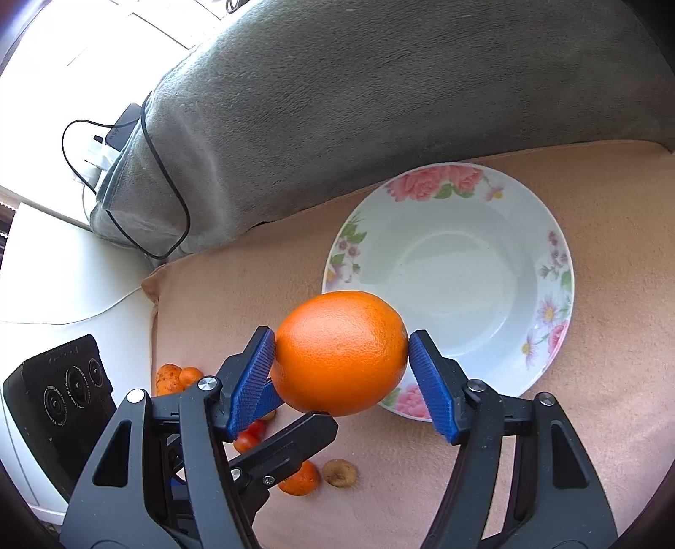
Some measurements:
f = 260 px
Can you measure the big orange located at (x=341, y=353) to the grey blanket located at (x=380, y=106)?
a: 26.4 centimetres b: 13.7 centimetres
b

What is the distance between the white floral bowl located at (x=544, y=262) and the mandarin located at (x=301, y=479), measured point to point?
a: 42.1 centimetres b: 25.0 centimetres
b

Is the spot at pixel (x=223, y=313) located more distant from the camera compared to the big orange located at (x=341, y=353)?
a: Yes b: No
a

